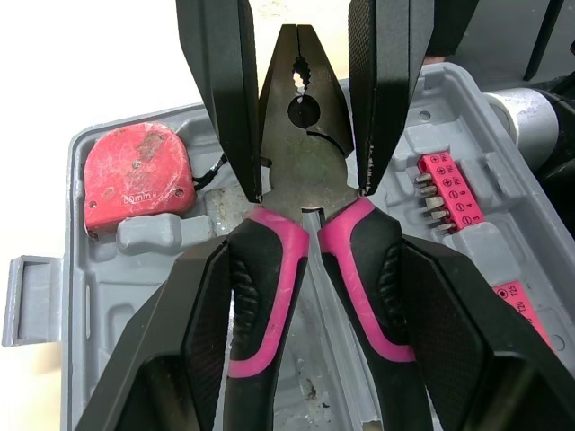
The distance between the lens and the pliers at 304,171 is 0.096 m.
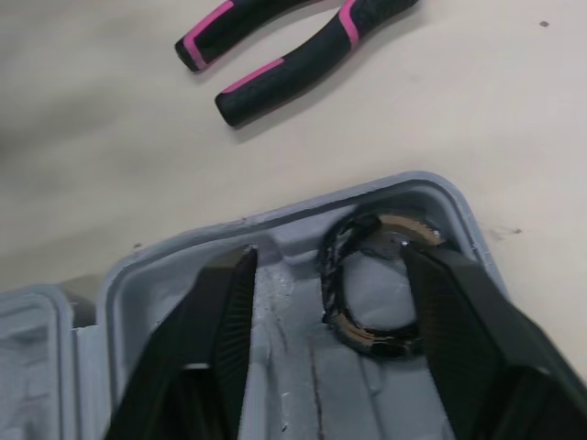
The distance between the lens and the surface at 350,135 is 0.152 m.
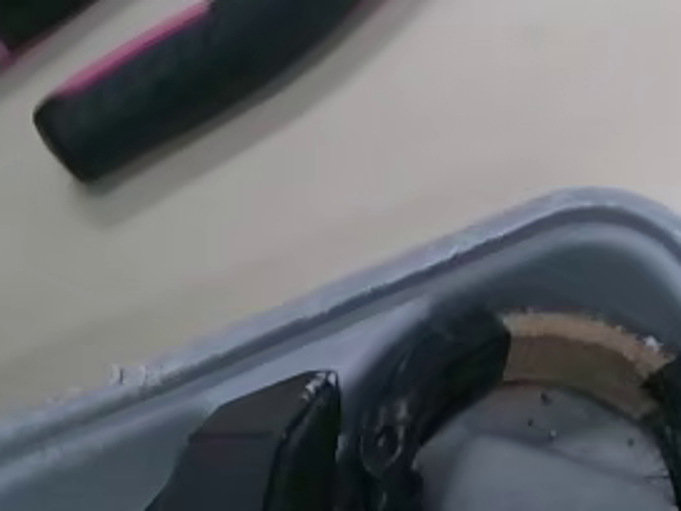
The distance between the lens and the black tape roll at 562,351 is 0.116 m.
